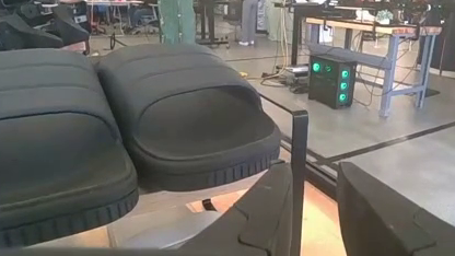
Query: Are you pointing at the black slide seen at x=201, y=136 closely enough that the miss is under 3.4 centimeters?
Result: No.
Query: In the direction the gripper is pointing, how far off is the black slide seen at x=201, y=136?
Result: Approximately 3 inches.
